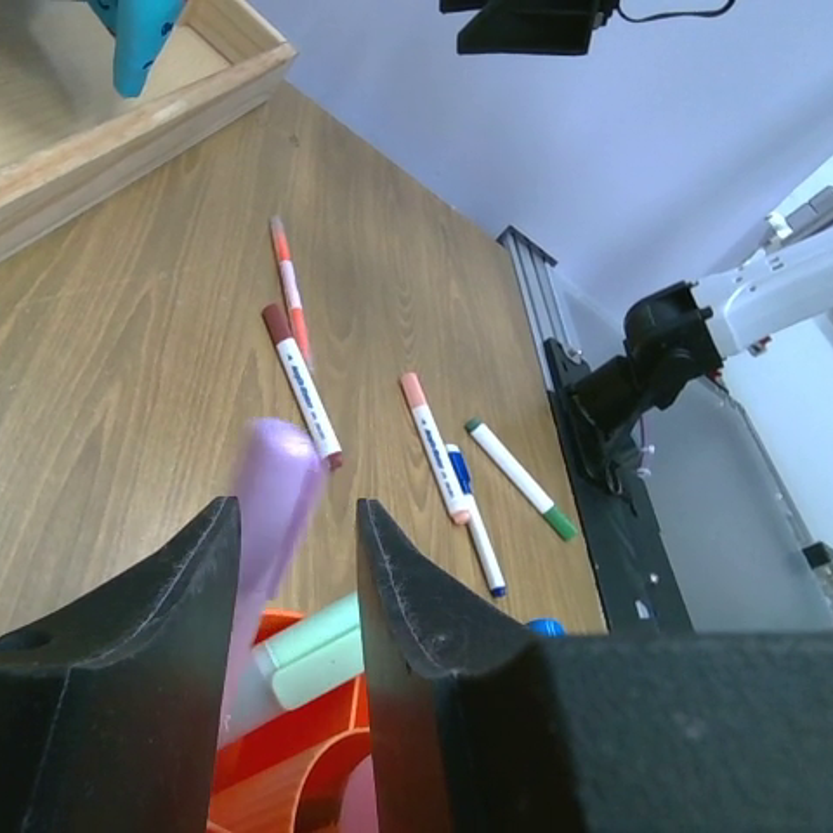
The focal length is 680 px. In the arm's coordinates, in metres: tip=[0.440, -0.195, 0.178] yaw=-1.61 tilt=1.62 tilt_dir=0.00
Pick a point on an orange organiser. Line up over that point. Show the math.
Orange organiser: at (280, 780)
Where the gripper would land: (66, 724)
Gap right in the image ≈ 0.026 m
Gap up in the image ≈ -0.040 m
Image right, in the arm's axes = (cos(yaw), sin(yaw)) = (cos(-1.61), sin(-1.61)) = (-0.039, -0.999)
Image up, in the arm's axes = (-sin(yaw), cos(yaw)) = (0.999, -0.039)
Move = gap right × image right + gap up × image up = 0.026 × (-0.039, -0.999) + (-0.040) × (0.999, -0.039) = (-0.041, -0.024) m
Goal = tip + move = (0.440, -0.195) + (-0.041, -0.024) = (0.399, -0.219) m
Length of the move = √((-0.041)² + (-0.024)²) = 0.048 m
Lined up already (within 0.02 m)? 0.048 ≥ 0.02, so no
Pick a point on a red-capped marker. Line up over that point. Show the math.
Red-capped marker: at (276, 321)
Where the gripper would land: (66, 724)
Gap right in the image ≈ 0.065 m
Gap up in the image ≈ 0.270 m
Image right, in the arm's axes = (cos(yaw), sin(yaw)) = (cos(-1.61), sin(-1.61)) = (-0.039, -0.999)
Image up, in the arm's axes = (-sin(yaw), cos(yaw)) = (0.999, -0.039)
Move = gap right × image right + gap up × image up = 0.065 × (-0.039, -0.999) + 0.270 × (0.999, -0.039) = (0.267, -0.075) m
Goal = tip + move = (0.440, -0.195) + (0.267, -0.075) = (0.707, -0.270) m
Length of the move = √(0.267² + (-0.075)²) = 0.277 m
Lined up already (within 0.02 m)? 0.277 ≥ 0.02, so no
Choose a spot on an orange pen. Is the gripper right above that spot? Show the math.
Orange pen: at (288, 276)
Where the gripper would land: (66, 724)
Gap right in the image ≈ 0.071 m
Gap up in the image ≈ 0.326 m
Image right, in the arm's axes = (cos(yaw), sin(yaw)) = (cos(-1.61), sin(-1.61)) = (-0.039, -0.999)
Image up, in the arm's axes = (-sin(yaw), cos(yaw)) = (0.999, -0.039)
Move = gap right × image right + gap up × image up = 0.071 × (-0.039, -0.999) + 0.326 × (0.999, -0.039) = (0.323, -0.084) m
Goal = tip + move = (0.440, -0.195) + (0.323, -0.084) = (0.763, -0.279) m
Length of the move = √(0.323² + (-0.084)²) = 0.334 m
Lined up (within 0.02 m)? 0.334 ≥ 0.02, so no
